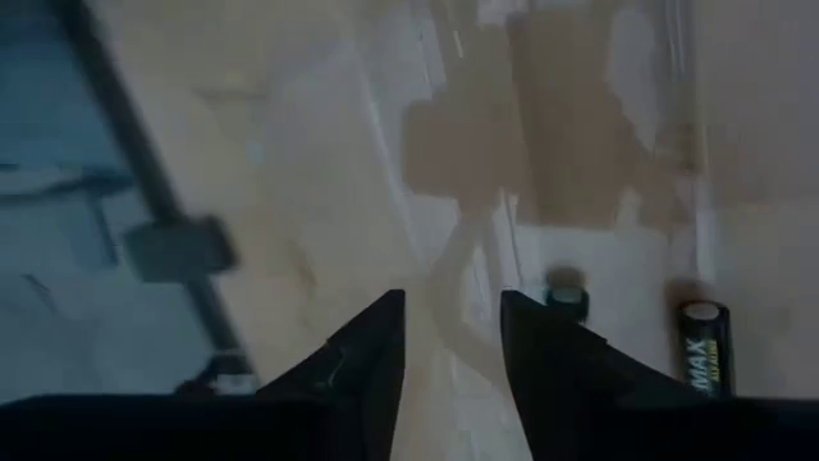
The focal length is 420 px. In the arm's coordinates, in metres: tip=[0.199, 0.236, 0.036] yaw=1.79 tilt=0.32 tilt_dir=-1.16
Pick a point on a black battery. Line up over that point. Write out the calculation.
Black battery: at (704, 348)
Where the gripper would land: (478, 244)
Gap right in the image ≈ 0.072 m
Gap up in the image ≈ -0.022 m
Image right, in the arm's axes = (cos(yaw), sin(yaw)) = (cos(1.79), sin(1.79)) = (-0.217, 0.976)
Image up, in the arm's axes = (-sin(yaw), cos(yaw)) = (-0.976, -0.217)
Move = gap right * image right + gap up * image up = 0.072 * (-0.217, 0.976) + (-0.022) * (-0.976, -0.217) = (0.006, 0.075) m
Goal = tip + move = (0.199, 0.236) + (0.006, 0.075) = (0.205, 0.311) m
Length of the move = sqrt(0.006^2 + 0.075^2) = 0.075 m
Lined up before the move (within 0.02 m)? 0.075 >= 0.02, so no
